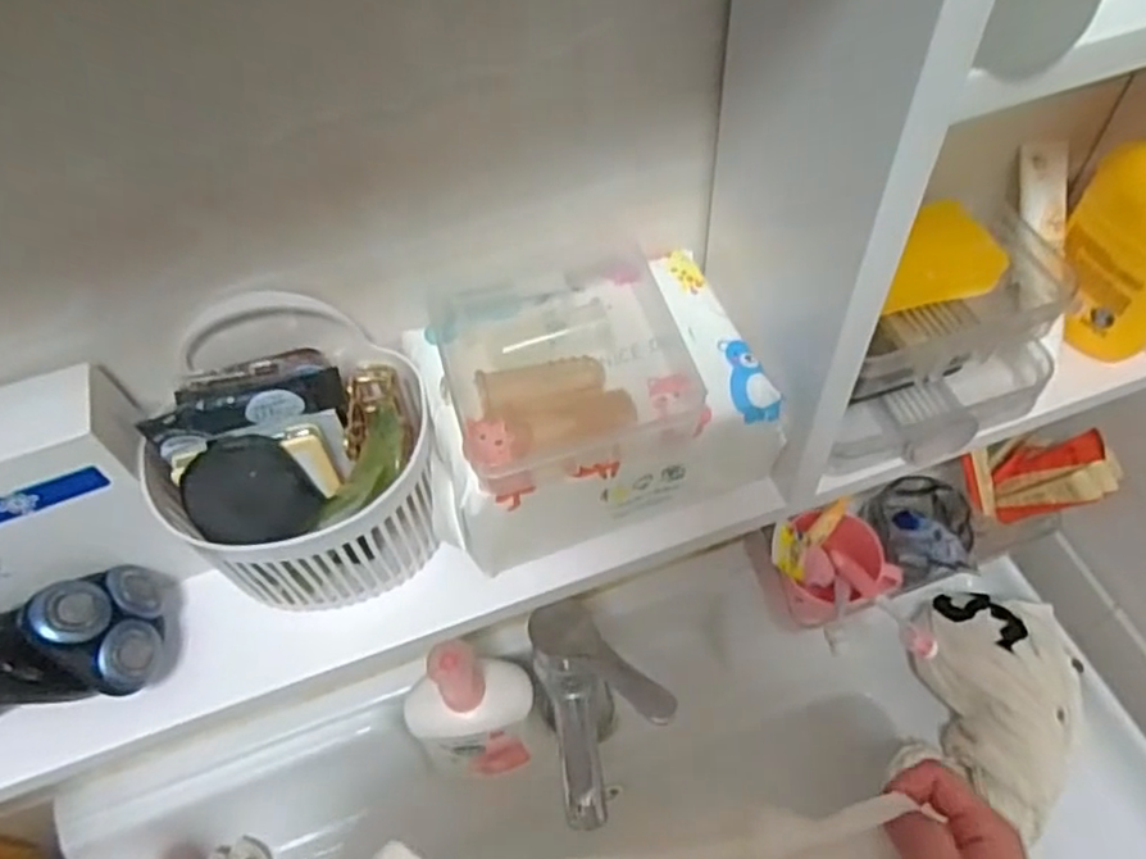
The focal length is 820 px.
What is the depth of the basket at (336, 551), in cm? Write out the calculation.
Endpoints: (288, 292), (288, 610)
True size: about 14.4 cm
Apparent size = 610 - 292 = 318 px
Depth = focal length * true size / apparent size = 820 * 14.4 / 318 = 37.1 cm
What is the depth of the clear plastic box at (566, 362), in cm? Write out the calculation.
Endpoints: (453, 409), (681, 336)
True size: about 10.3 cm
Apparent size = sqrt((681 - 453)^2 + (409 - 336)^2) = 239 px
Depth = focal length * true size / apparent size = 820 * 10.3 / 239 = 35.3 cm
